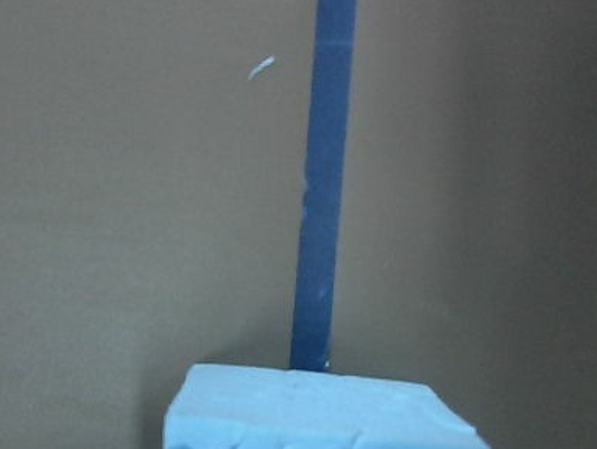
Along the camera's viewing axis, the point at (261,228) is 18.3cm out.
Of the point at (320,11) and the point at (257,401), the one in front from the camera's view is the point at (257,401).
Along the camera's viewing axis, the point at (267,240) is 18.3cm out.
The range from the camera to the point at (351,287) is 18.4cm.
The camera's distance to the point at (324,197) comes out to 18.4cm.
